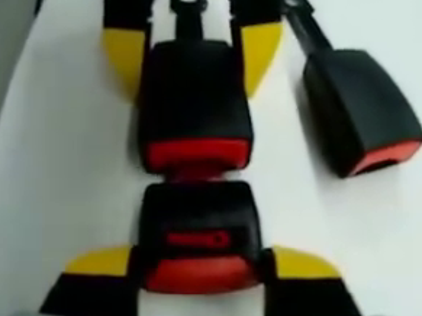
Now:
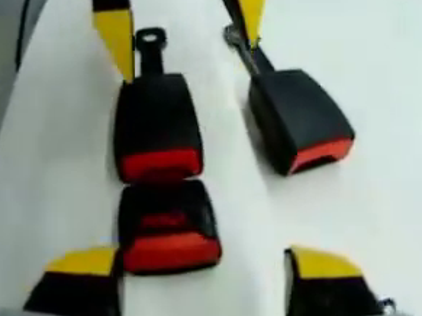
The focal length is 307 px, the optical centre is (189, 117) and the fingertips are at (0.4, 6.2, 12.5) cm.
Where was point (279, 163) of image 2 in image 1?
[338, 161]
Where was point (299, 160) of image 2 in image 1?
[365, 162]
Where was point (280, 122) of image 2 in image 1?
[346, 116]
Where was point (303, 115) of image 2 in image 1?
[372, 110]
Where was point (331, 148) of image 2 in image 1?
[399, 150]
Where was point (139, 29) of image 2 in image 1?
out of view
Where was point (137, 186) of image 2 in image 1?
[165, 182]
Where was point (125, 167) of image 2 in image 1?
[151, 155]
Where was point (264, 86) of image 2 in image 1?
[326, 69]
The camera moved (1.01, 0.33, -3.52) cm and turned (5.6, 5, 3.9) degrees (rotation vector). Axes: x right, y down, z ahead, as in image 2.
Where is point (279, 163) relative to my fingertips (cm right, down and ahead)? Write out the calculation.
Same point in image 1: (338, 161)
Lens distortion: too large to triangulate
Estimated depth ≈ 17.9 cm
Right of the camera ≈ 5.4 cm
Down from the camera ≈ 2.8 cm
Offset = (right, down, depth) − fingertips = (5.4, 2.8, 17.9) − (0.4, 6.2, 12.5) = (5.0, -3.4, 5.4) cm
Between the fingers? no
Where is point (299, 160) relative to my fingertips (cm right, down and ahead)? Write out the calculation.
Same point in image 1: (365, 162)
Lens distortion: too large to triangulate
Estimated depth ≈ 16.5 cm
Right of the camera ≈ 6.2 cm
Down from the camera ≈ 2.4 cm
Offset = (right, down, depth) − fingertips = (6.2, 2.4, 16.5) − (0.4, 6.2, 12.5) = (5.8, -3.8, 4.0) cm
Between the fingers? no
